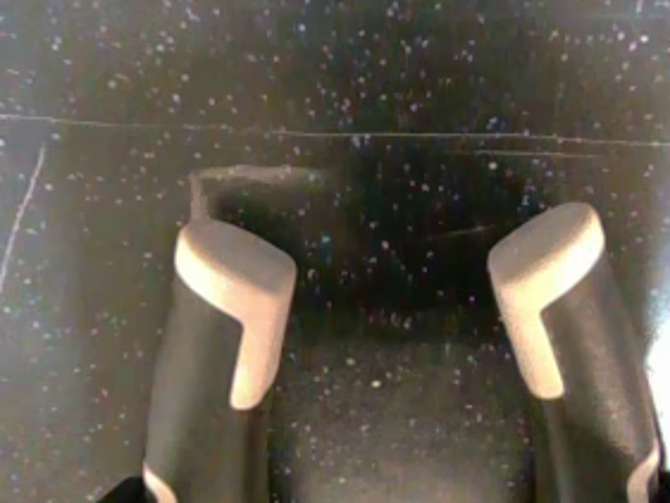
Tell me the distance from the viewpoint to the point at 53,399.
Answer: ~9.9 cm
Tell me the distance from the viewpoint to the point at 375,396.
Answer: ~9.6 cm
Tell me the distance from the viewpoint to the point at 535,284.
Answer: ~7.9 cm
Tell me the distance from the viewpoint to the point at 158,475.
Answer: ~8.6 cm
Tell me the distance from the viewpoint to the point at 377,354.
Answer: ~9.5 cm
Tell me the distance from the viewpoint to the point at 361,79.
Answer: ~8.7 cm
